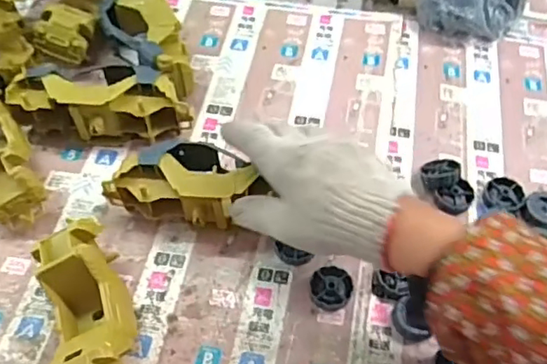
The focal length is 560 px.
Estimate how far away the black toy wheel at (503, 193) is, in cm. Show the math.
Edges: (481, 196), (525, 195)
Actual size ≈ 4.3 cm
Size in pixels = √((525 − 481)² + (196 − 195)²) = 44 px
Depth = focal length × actual size ÷ size in pixels = 560 × 4.3 ÷ 44 = 54.7 cm
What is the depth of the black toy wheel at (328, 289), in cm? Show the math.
Edges: (331, 265), (331, 312)
Actual size ≈ 4.1 cm
Size in pixels = 312 − 265 = 47 px
Depth = focal length × actual size ÷ size in pixels = 560 × 4.1 ÷ 47 = 48.9 cm
